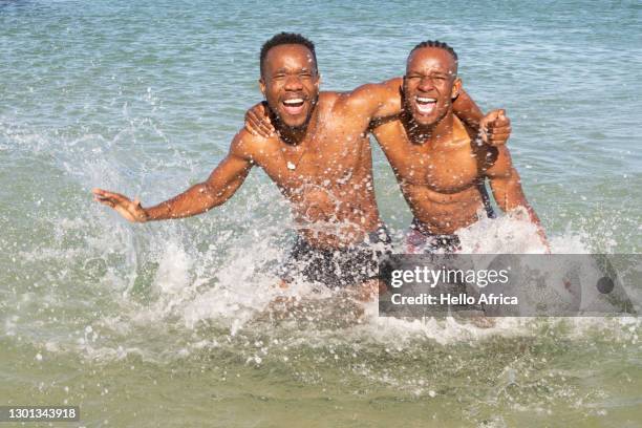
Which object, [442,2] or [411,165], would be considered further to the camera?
[442,2]

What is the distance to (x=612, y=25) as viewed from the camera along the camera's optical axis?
14750 mm

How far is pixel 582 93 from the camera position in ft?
33.0

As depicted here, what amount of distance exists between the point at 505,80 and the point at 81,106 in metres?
5.51

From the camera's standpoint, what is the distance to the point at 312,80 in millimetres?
4285

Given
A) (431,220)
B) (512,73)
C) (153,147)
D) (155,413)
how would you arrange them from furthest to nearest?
(512,73), (153,147), (431,220), (155,413)

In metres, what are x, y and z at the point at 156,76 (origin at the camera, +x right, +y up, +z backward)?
(-2.29, 1.92, -11.17)

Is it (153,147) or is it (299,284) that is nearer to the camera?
(299,284)

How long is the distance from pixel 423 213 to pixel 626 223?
7.74ft

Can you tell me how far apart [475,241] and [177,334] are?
6.21 feet

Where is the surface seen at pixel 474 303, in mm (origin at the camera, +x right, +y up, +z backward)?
(958, -559, -5000)

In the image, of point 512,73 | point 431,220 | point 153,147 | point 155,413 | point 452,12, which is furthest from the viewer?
point 452,12

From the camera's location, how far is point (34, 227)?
634 centimetres

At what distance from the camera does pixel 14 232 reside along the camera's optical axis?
6215mm

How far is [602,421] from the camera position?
399 cm

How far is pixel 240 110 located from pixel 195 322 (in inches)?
190

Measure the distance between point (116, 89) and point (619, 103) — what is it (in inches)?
249

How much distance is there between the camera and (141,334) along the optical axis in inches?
192

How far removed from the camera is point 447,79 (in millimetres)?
4250

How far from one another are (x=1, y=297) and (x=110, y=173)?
2.04 metres

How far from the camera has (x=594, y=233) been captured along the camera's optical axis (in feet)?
20.6

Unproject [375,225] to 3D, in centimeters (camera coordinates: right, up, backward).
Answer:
(33, -7, -485)
